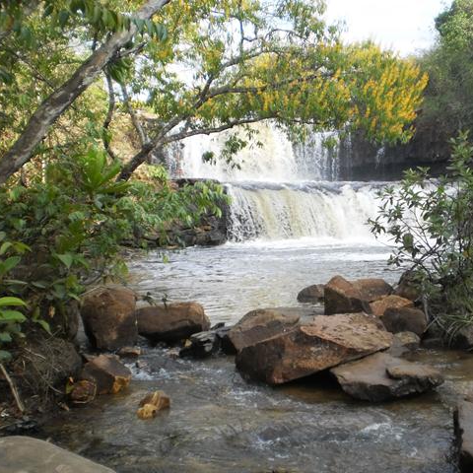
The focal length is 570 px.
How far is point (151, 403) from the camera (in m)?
3.99
